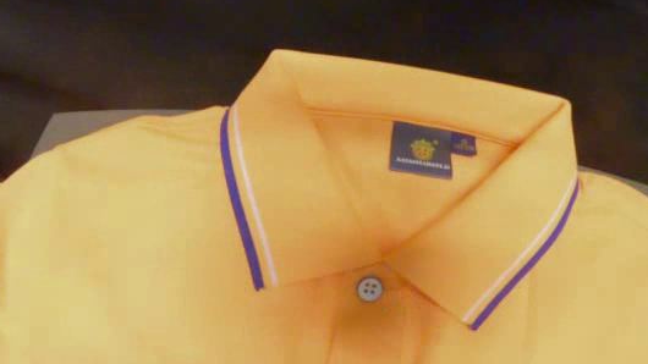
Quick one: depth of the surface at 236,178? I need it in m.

0.142 m, roughly.

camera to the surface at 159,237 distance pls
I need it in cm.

About 13.3 cm from the camera.

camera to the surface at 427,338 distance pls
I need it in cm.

It's roughly 12.0 cm from the lens.

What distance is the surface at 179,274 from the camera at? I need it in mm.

Approximately 127 mm.

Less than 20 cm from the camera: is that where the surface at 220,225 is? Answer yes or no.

Yes

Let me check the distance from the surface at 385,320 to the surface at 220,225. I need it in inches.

They're about 2.7 in apart.

